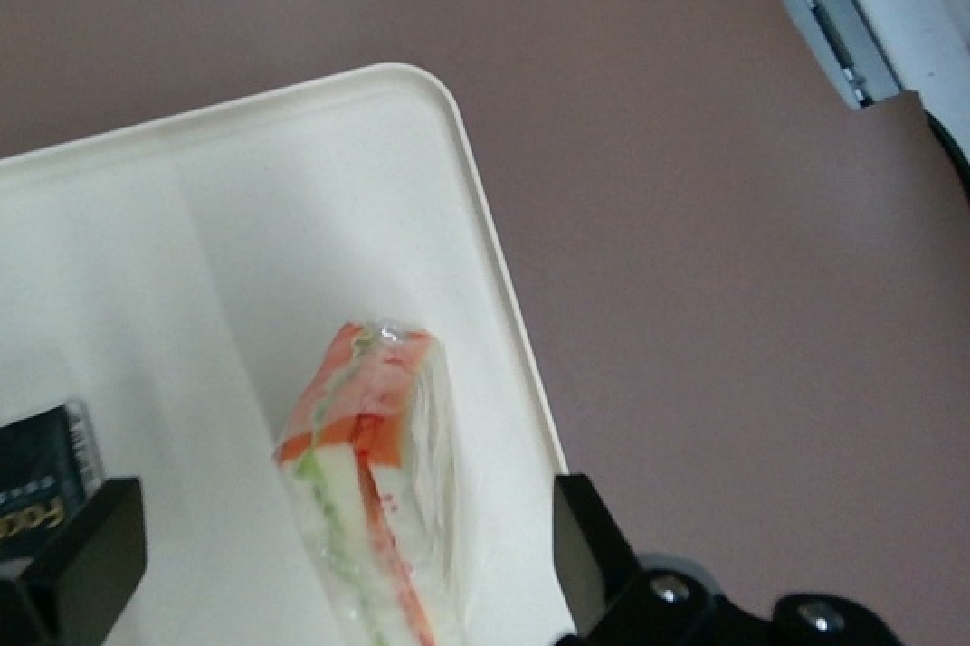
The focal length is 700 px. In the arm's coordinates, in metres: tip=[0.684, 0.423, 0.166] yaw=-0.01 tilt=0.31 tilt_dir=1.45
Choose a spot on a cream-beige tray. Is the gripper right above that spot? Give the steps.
Cream-beige tray: at (138, 261)
Spot straight below the gripper: (362, 451)
Error right in the image ≈ -0.110 m
Error up in the image ≈ 0.079 m
Image right, in the arm's axes = (cos(yaw), sin(yaw)) = (cos(-0.01), sin(-0.01)) = (1.000, -0.010)
Image up, in the arm's axes = (-sin(yaw), cos(yaw)) = (0.010, 1.000)
Move = error right · image right + error up · image up = -0.110 · (1.000, -0.010) + 0.079 · (0.010, 1.000) = (-0.109, 0.080) m
Goal = tip + move = (0.684, 0.423) + (-0.109, 0.080) = (0.575, 0.503) m
Length of the move = √((-0.109)² + 0.080²) = 0.135 m
Lined up (within 0.02 m)? 0.135 ≥ 0.02, so no
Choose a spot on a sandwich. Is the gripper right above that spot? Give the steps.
Sandwich: at (377, 482)
Spot straight below the gripper: (362, 451)
Error right in the image ≈ 0.005 m
Error up in the image ≈ -0.010 m
Image right, in the arm's axes = (cos(yaw), sin(yaw)) = (cos(-0.01), sin(-0.01)) = (1.000, -0.010)
Image up, in the arm's axes = (-sin(yaw), cos(yaw)) = (0.010, 1.000)
Move = error right · image right + error up · image up = 0.005 · (1.000, -0.010) + (-0.010) · (0.010, 1.000) = (0.005, -0.010) m
Goal = tip + move = (0.684, 0.423) + (0.005, -0.010) = (0.689, 0.413) m
Length of the move = √(0.005² + (-0.010)²) = 0.011 m
Lined up (within 0.02 m)? 0.011 < 0.02, so yes
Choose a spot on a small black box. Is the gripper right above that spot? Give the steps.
Small black box: at (20, 482)
Spot straight below the gripper: (362, 451)
Error right in the image ≈ -0.145 m
Error up in the image ≈ -0.018 m
Image right, in the arm's axes = (cos(yaw), sin(yaw)) = (cos(-0.01), sin(-0.01)) = (1.000, -0.010)
Image up, in the arm's axes = (-sin(yaw), cos(yaw)) = (0.010, 1.000)
Move = error right · image right + error up · image up = -0.145 · (1.000, -0.010) + (-0.018) · (0.010, 1.000) = (-0.145, -0.017) m
Goal = tip + move = (0.684, 0.423) + (-0.145, -0.017) = (0.539, 0.406) m
Length of the move = √((-0.145)² + (-0.017)²) = 0.146 m
Lined up (within 0.02 m)? 0.146 ≥ 0.02, so no
